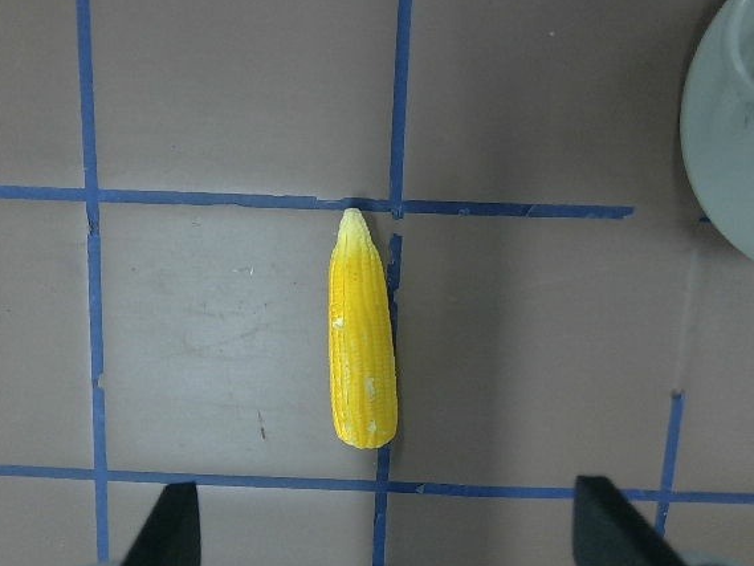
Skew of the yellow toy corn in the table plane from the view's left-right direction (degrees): 88
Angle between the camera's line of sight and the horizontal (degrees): 78
